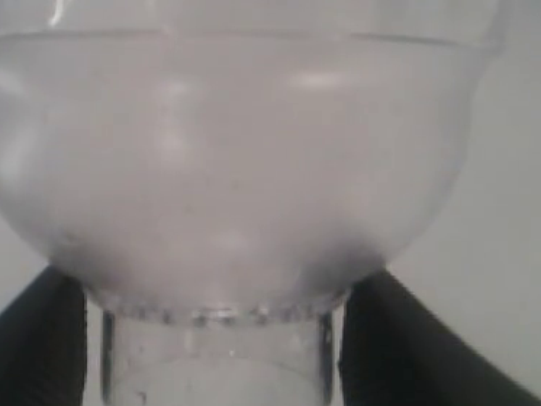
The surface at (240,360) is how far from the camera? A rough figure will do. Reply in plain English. From where the picture was taken, the surface at (240,360) is about 11 cm away.
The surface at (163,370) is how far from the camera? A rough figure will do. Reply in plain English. From where the picture was taken, the surface at (163,370) is about 11 cm away.
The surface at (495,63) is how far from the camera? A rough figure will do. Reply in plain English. From where the picture was taken, the surface at (495,63) is about 43 cm away.
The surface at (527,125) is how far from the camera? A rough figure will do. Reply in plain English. From where the picture was taken, the surface at (527,125) is about 42 cm away.
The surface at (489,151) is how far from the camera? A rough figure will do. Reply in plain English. From where the picture was taken, the surface at (489,151) is about 43 cm away.
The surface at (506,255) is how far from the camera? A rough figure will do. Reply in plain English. From where the picture was taken, the surface at (506,255) is about 42 cm away.
